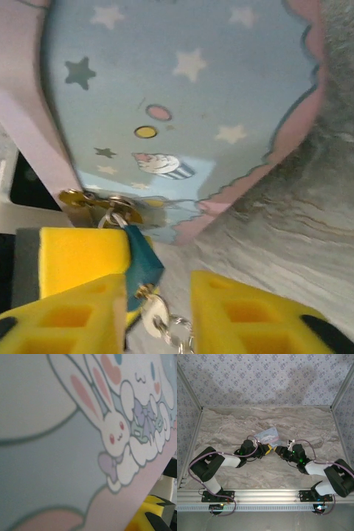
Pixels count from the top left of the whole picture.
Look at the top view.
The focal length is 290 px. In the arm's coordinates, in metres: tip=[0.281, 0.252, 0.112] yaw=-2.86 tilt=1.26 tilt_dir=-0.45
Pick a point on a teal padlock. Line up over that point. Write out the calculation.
Teal padlock: pixel (138, 258)
Going straight down, the gripper lands at: (352, 272)
Error right in the picture ~ -0.015 m
Error up in the picture ~ 0.009 m
Picture right, in the arm's axes = (cos(yaw), sin(yaw)) = (cos(-2.86), sin(-2.86)) = (-0.961, -0.278)
Picture up, in the arm's axes = (-sin(yaw), cos(yaw)) = (0.278, -0.961)
Move = error right * picture right + error up * picture up = -0.015 * (-0.961, -0.278) + 0.009 * (0.278, -0.961) = (0.017, -0.004) m
Goal = tip + move = (0.281, 0.252) + (0.017, -0.004) = (0.298, 0.248) m
Length of the move = sqrt(0.017**2 + (-0.004)**2) = 0.017 m
Lined up before the move (within 0.02 m)? 0.017 < 0.02, so yes
